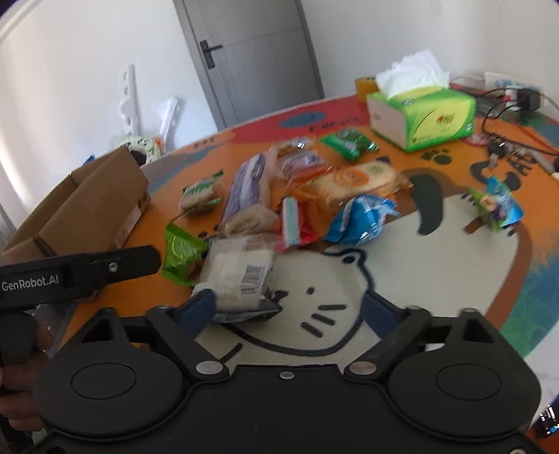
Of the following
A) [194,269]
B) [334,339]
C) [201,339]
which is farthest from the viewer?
[194,269]

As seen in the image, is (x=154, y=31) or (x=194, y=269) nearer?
(x=194, y=269)

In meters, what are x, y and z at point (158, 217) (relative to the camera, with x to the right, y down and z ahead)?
(-0.173, -0.018, 0.324)

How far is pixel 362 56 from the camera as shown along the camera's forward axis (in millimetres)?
1071

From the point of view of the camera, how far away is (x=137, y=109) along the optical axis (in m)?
1.55

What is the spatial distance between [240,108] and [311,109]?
1.47 meters

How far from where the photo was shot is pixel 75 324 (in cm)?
20.4

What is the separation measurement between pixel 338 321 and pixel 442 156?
242mm

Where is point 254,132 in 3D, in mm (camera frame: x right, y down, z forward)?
(-63, -192, 487)

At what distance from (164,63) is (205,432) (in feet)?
6.69

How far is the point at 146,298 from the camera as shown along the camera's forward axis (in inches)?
8.34

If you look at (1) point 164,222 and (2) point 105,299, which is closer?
(2) point 105,299

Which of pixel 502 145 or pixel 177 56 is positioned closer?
pixel 502 145

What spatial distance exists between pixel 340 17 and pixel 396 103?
4.202 feet

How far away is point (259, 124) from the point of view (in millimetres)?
524

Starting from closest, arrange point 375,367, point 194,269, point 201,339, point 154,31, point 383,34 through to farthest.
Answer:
point 375,367
point 201,339
point 194,269
point 383,34
point 154,31

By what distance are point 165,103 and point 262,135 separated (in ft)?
5.09

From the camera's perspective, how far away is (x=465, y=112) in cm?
26.0

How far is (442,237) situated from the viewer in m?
0.18

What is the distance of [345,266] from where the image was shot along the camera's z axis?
0.615ft

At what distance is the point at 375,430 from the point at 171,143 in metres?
2.09

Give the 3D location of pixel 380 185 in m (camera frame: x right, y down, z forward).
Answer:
(0.080, -0.039, 0.213)

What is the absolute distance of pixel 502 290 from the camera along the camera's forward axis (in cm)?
13.0
